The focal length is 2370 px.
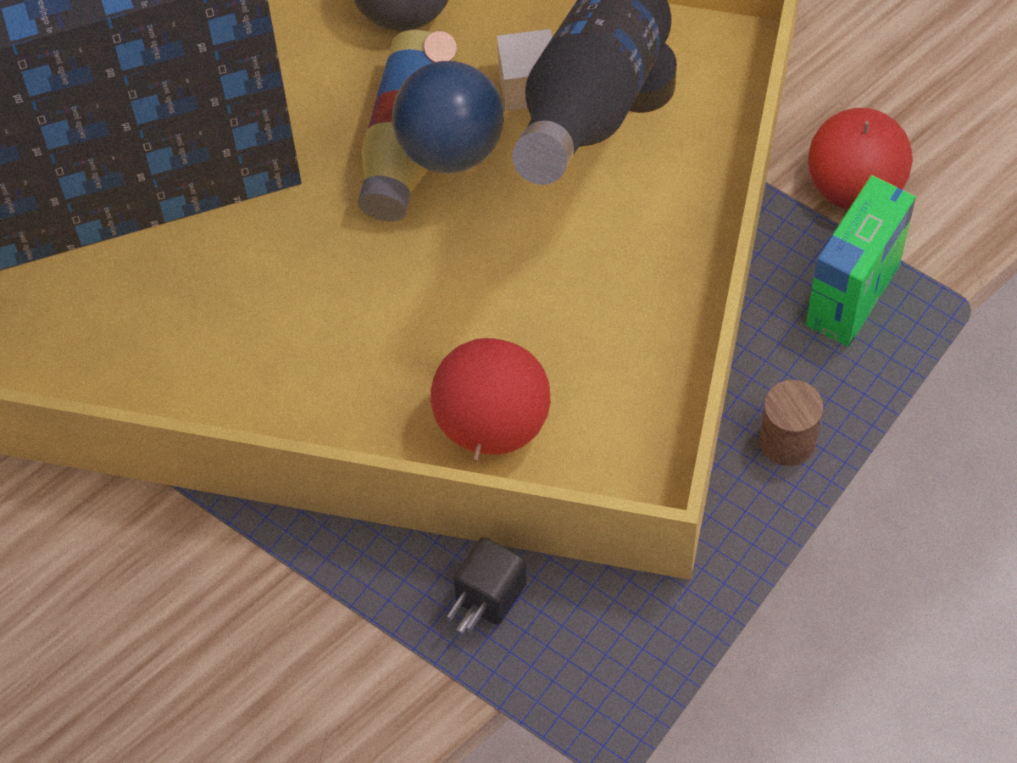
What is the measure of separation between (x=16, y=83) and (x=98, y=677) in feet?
1.086

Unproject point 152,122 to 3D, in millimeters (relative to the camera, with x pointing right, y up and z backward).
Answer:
(-205, 149, -1366)

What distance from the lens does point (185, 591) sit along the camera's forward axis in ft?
4.413

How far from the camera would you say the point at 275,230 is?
1.453 m

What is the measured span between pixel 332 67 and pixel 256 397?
240mm

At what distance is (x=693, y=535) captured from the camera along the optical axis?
1.287m

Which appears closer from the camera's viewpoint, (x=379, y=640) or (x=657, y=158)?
(x=379, y=640)

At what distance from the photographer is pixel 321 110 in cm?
149.5

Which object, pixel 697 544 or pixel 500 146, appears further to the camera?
pixel 500 146

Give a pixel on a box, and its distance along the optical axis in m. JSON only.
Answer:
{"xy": [859, 260], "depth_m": 1.346}

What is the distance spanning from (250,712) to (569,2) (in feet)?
1.684

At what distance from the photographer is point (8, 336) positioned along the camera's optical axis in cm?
142.2

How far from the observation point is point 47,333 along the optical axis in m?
1.423

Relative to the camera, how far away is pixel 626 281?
143.0cm

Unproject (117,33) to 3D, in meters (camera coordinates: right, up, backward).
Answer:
(-0.212, 0.189, -1.288)

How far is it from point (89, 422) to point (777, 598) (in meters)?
0.818

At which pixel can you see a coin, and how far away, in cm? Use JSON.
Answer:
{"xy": [440, 47], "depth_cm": 146.2}

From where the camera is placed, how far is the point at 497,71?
4.940 feet
